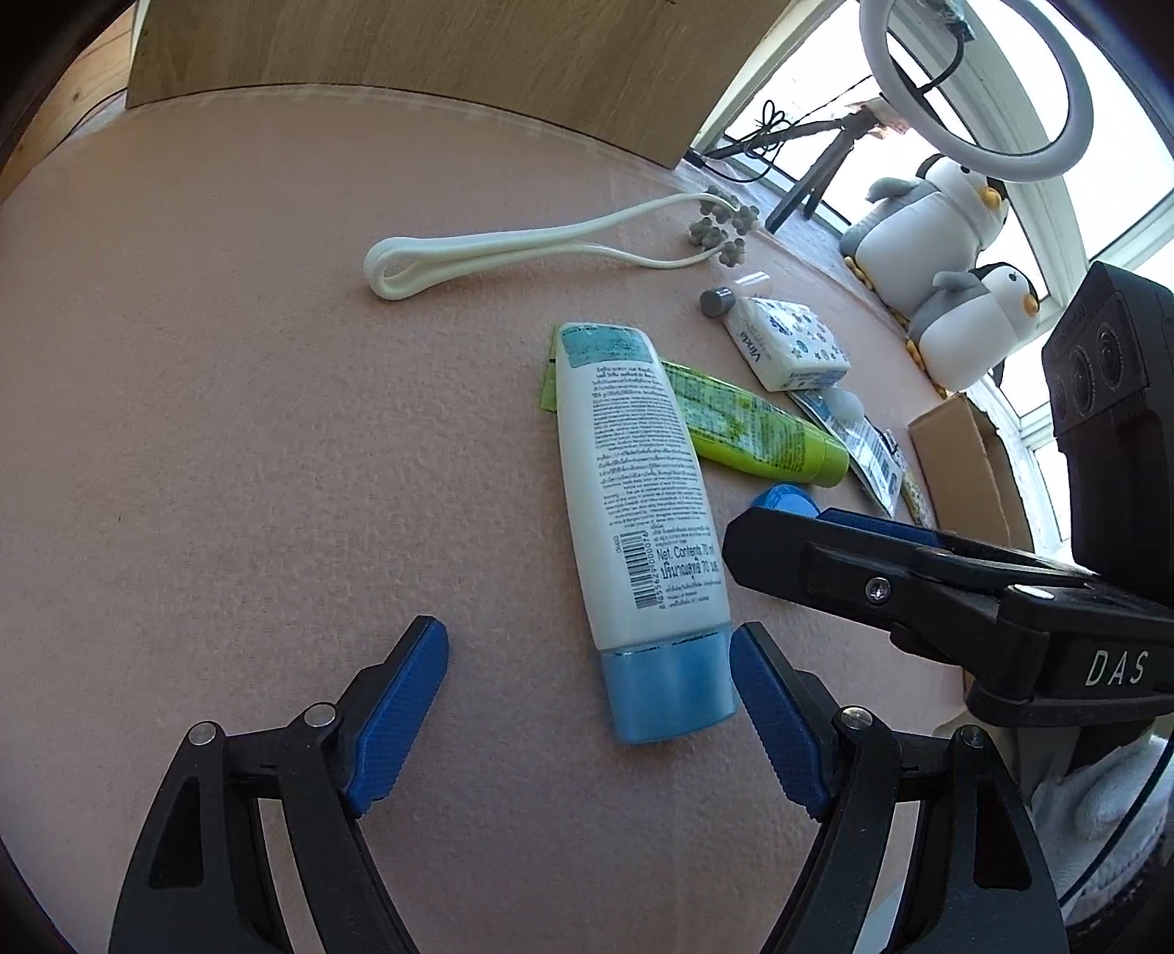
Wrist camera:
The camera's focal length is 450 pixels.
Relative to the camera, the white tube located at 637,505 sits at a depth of 0.132 m.
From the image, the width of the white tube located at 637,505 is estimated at 0.044 m.
